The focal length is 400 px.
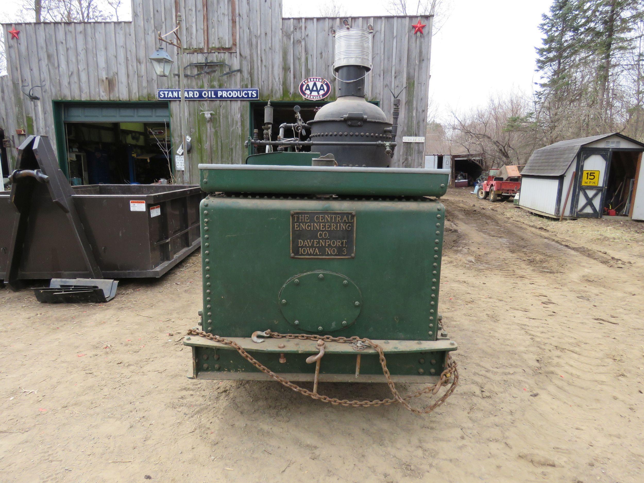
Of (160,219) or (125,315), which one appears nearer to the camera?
(125,315)

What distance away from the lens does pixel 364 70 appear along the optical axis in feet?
14.8

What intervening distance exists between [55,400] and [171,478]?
4.40 feet

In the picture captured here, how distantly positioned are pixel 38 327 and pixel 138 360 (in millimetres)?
1536

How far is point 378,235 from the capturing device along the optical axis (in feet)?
8.35

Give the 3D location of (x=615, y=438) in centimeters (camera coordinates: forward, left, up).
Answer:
(267, -194, -131)

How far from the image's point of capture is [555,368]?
143 inches

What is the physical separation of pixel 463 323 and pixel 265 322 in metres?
2.87

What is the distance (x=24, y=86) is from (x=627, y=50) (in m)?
26.7

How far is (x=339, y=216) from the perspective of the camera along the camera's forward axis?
253 cm

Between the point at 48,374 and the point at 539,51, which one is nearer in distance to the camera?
the point at 48,374

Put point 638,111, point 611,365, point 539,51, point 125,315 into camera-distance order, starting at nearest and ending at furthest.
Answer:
point 611,365 → point 125,315 → point 638,111 → point 539,51

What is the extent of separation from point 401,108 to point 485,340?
267 inches

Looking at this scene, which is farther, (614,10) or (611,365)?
(614,10)

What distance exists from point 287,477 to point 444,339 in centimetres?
130

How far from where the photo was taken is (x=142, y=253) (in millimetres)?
5492

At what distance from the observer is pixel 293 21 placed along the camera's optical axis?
30.9 ft

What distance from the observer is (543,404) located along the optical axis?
3.07 m

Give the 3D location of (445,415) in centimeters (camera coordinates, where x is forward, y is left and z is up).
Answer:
(289, -89, -125)

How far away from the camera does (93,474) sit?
2246 mm

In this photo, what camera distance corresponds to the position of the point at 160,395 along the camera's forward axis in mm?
3051

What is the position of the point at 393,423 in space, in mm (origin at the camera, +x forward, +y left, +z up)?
(2779, -497, -1255)

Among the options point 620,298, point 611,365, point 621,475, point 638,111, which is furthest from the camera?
point 638,111
